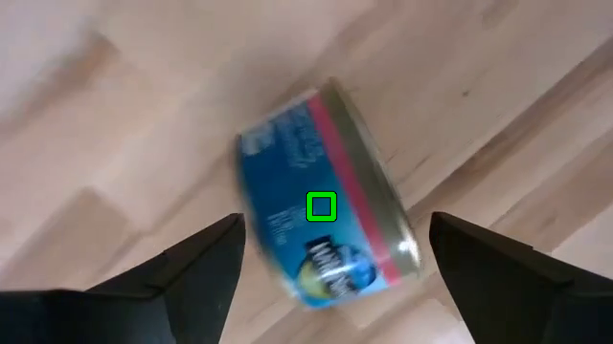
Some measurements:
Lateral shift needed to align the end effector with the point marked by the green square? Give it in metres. Left 0.008 m.
